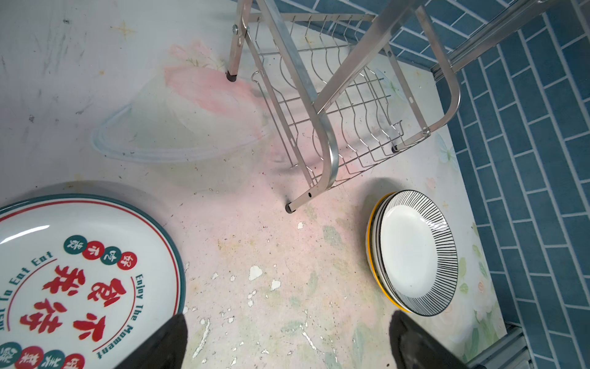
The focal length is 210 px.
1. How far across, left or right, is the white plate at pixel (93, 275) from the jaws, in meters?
left: 0.205 meters
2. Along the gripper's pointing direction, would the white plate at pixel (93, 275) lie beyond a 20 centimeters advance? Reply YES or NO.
NO
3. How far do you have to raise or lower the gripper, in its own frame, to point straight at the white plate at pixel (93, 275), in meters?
down: 0.078 meters
